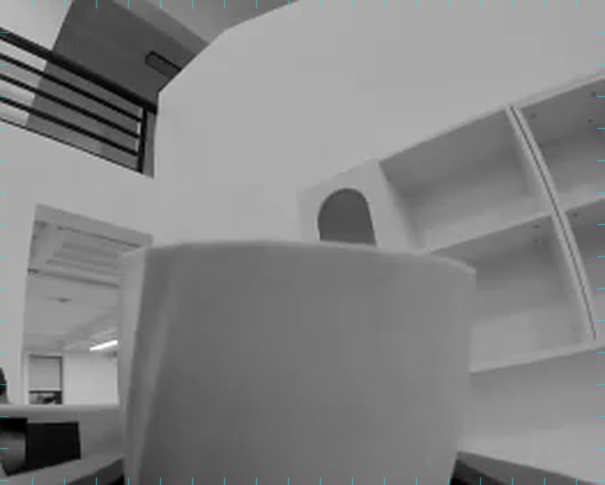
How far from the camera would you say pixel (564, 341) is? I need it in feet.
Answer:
2.7
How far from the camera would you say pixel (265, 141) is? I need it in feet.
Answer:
5.7
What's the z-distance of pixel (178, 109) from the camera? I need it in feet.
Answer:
8.0
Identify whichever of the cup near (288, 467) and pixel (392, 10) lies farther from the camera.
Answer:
pixel (392, 10)
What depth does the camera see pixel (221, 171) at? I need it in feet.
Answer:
6.3
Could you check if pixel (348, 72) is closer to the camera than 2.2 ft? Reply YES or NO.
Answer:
NO
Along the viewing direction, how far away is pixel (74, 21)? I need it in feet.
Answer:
9.1
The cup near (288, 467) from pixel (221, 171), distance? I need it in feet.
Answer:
6.4
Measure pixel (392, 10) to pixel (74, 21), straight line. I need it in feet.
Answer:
10.1
